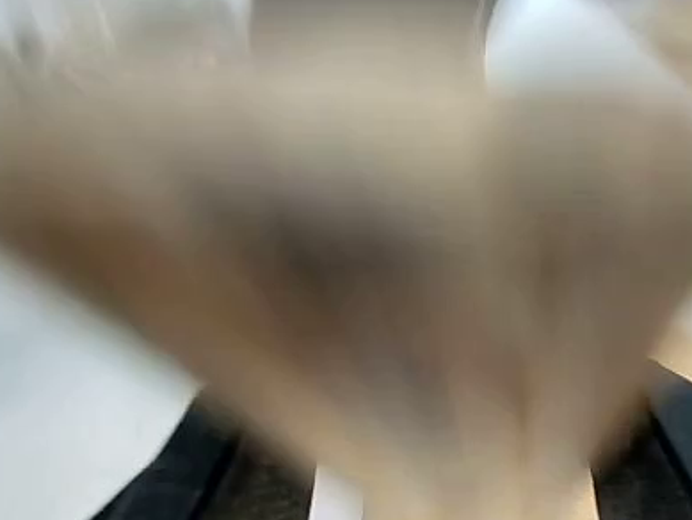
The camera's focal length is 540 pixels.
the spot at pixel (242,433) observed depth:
2.6 in.
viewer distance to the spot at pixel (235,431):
2.6 in.
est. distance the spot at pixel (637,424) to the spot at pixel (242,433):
1.9 in.
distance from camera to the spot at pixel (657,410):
2.4 in.
